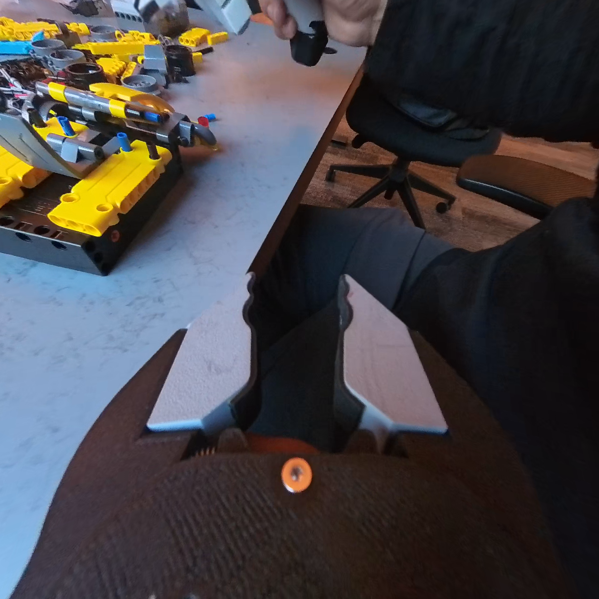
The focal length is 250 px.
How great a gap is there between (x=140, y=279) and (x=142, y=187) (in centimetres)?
5.0

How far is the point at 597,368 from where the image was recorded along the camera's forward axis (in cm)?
9.9

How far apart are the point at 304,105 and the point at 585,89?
0.24 meters

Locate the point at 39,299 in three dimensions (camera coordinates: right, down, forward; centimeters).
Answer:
(-13.0, 0.0, 12.6)

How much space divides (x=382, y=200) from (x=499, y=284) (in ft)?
4.10

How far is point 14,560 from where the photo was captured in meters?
0.08

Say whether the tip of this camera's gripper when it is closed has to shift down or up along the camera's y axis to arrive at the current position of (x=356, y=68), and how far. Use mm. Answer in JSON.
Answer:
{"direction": "up", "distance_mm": 323}

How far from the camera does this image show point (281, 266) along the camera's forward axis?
0.31 m

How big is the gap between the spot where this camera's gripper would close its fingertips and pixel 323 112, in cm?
22.9

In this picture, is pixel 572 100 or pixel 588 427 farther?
pixel 572 100

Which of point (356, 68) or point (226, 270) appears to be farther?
point (356, 68)

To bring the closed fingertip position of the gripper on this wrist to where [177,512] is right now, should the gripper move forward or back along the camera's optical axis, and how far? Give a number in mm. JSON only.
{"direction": "back", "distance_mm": 107}

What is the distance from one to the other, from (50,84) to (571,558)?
30.8 cm

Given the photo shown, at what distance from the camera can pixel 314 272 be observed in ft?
1.00

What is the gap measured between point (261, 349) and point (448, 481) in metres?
0.17

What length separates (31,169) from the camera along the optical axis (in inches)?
4.93

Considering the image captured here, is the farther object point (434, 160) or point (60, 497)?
point (434, 160)

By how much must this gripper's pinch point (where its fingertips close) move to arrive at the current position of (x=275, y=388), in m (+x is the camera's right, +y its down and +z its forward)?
(-0.018, 0.084, 0.042)

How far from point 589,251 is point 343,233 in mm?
225

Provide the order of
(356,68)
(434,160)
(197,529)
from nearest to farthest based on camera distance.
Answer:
(197,529) → (356,68) → (434,160)

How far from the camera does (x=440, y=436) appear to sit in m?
0.06

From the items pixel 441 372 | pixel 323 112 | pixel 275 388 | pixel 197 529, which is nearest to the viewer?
pixel 197 529

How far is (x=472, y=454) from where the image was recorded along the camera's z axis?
0.186 feet

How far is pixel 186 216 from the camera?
0.17 metres

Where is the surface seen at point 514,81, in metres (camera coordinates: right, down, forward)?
(0.193, -0.195, 0.225)

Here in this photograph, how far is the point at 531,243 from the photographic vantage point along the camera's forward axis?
167 mm

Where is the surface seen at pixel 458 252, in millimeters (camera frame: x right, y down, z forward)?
(177, -52, 280)
